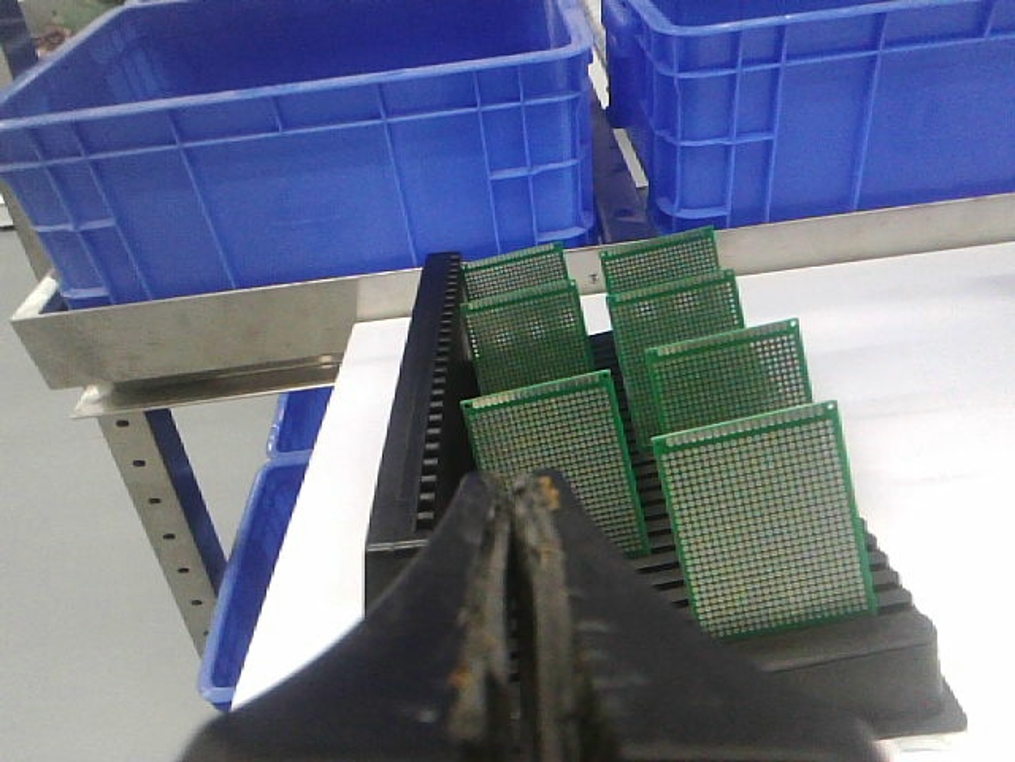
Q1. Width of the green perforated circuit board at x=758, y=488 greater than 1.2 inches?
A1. Yes.

